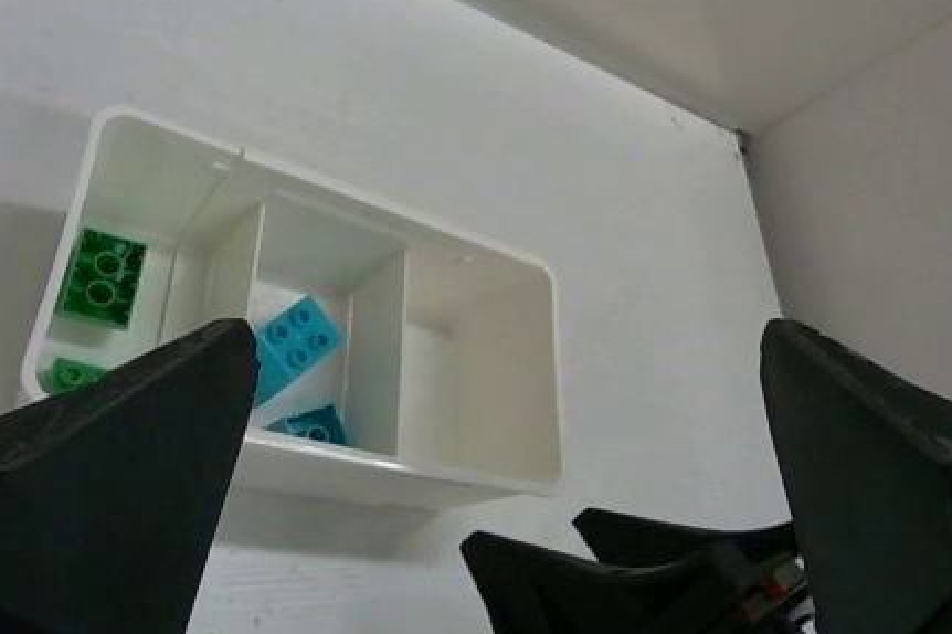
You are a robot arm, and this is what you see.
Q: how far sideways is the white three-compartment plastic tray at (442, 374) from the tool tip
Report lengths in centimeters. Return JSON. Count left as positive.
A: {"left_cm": 6}
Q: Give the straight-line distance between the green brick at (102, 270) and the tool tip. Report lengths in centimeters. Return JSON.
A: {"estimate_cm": 35}
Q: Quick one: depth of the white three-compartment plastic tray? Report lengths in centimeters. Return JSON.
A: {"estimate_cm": 55}
